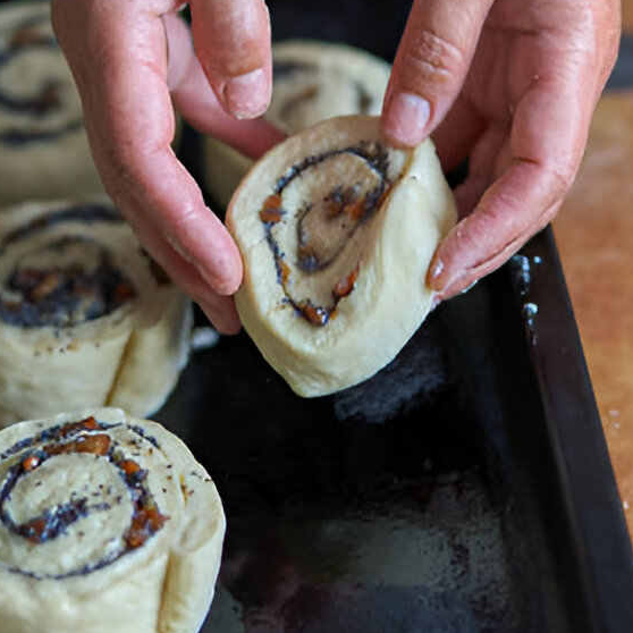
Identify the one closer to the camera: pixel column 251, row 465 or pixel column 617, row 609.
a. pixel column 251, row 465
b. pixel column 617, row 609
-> b
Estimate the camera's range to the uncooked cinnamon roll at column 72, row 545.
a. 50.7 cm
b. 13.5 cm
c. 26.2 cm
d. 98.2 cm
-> a
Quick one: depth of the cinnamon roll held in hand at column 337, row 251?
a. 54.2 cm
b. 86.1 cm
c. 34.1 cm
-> a
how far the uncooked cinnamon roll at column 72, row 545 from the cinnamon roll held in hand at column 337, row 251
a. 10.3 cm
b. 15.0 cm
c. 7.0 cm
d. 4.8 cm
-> a
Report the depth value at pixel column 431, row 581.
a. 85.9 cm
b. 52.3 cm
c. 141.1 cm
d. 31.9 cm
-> b
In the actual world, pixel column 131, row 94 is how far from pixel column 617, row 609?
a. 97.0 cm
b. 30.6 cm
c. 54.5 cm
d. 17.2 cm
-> d
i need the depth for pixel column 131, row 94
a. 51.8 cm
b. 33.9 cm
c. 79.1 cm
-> a
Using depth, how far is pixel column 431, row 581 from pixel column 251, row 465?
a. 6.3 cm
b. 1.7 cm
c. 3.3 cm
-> a
